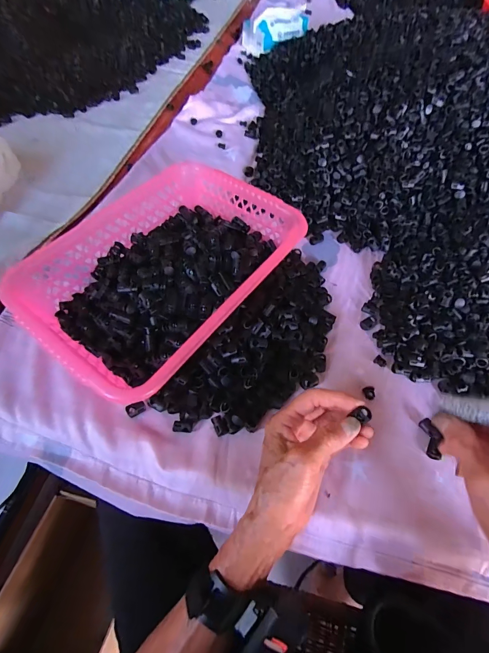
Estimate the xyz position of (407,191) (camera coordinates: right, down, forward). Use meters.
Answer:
(0.241, -0.198, 0.500)

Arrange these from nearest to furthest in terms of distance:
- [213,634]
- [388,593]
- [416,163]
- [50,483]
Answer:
[213,634] → [388,593] → [416,163] → [50,483]

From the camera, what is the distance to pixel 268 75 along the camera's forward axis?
0.750 m

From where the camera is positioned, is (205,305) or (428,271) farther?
(428,271)

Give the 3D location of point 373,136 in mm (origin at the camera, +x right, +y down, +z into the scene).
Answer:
(193, -283, 509)

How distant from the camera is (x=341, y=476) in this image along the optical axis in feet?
1.038

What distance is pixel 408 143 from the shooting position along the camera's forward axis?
499 mm

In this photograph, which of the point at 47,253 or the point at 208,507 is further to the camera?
the point at 47,253

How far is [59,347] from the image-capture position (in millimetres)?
310

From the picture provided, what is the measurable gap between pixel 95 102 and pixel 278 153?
41.8 cm

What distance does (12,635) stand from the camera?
1.858 ft

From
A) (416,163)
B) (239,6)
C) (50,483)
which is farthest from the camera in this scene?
(239,6)

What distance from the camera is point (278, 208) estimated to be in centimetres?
42.6

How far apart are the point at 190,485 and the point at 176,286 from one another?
0.204 meters

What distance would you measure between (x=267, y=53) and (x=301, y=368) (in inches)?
32.05

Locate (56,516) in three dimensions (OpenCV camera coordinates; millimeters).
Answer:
(-346, 350, 601)

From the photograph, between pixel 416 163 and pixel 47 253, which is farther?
pixel 416 163

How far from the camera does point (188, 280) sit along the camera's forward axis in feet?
1.226

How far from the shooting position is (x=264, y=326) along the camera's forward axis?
1.227 ft

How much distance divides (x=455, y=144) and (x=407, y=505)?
487mm

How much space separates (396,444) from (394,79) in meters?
0.558

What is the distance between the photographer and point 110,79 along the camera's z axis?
71.3 centimetres

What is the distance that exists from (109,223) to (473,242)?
0.470m
